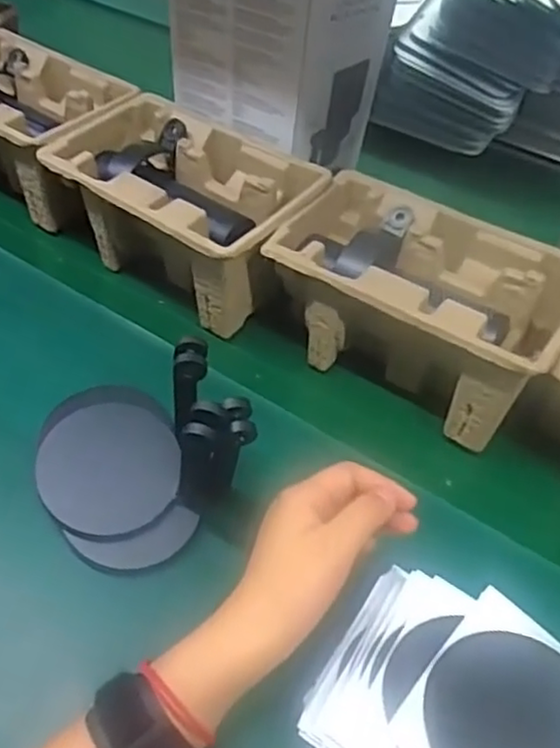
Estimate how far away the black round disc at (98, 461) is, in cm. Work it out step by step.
Edges: (34, 468), (180, 468)
Real size ≈ 10.1 cm
Size in the image = 180 - 34 = 146 px
Focal length ≈ 670 px
Depth = focal length · real size / size in the image = 670 · 10.1 / 146 = 46.3 cm
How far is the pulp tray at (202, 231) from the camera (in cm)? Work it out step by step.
Edges: (37, 150), (276, 281)
Real size ≈ 24.9 cm
Size in the image = √((276 - 37)² + (281 - 150)²) = 273 px
Depth = focal length · real size / size in the image = 670 · 24.9 / 273 = 61.1 cm
